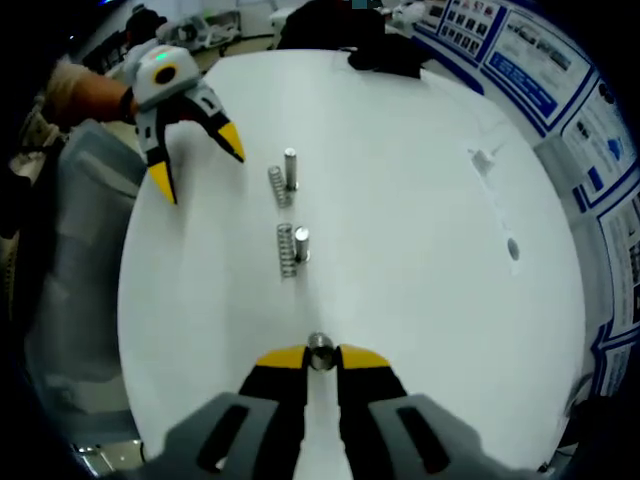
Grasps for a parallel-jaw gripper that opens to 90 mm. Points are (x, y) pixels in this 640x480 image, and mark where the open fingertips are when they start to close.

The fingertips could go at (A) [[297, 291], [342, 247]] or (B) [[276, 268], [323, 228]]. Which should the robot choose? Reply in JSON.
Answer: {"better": "B", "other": "misses"}

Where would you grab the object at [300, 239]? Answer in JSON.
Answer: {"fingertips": [[274, 256], [316, 227]]}

